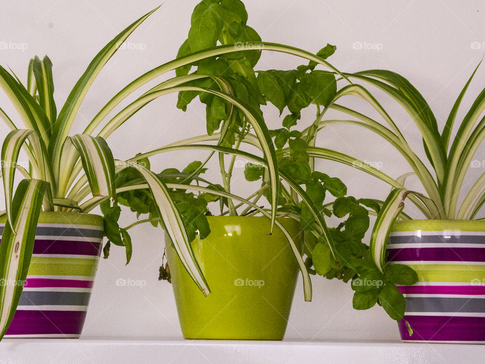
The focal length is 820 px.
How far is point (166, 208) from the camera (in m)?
0.706
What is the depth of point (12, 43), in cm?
100.2
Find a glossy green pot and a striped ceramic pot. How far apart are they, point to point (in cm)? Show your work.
Glossy green pot: at (238, 280), depth ~ 77.1 cm
Striped ceramic pot: at (44, 277), depth ~ 74.0 cm
Gap across the image ~ 17.4 cm
Depth gap = 77.1 - 74.0 = 3.1 cm
Total distance = sqrt(gap across the image**2 + depth gap**2) = sqrt(17.4**2 + 3.1**2) = 17.7 cm
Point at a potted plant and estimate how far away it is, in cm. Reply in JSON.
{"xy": [240, 218], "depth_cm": 77.9}
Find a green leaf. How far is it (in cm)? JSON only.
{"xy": [16, 254], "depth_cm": 66.7}
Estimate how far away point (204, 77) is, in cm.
77.5
